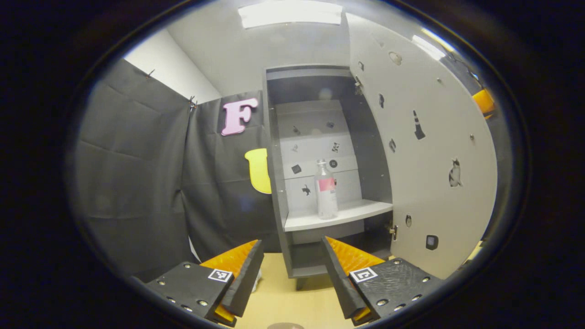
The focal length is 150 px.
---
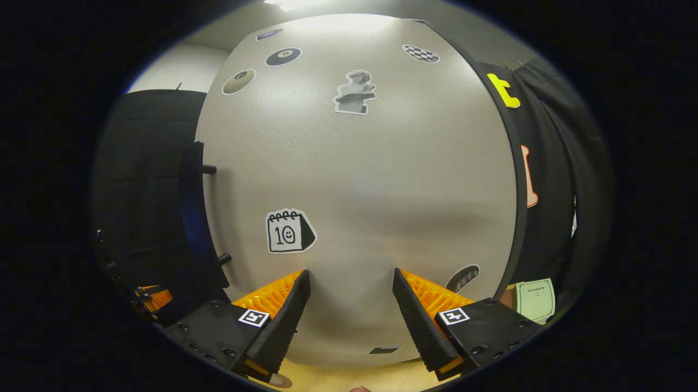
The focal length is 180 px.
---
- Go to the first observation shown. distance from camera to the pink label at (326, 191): 430mm
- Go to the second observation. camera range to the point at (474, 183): 142mm
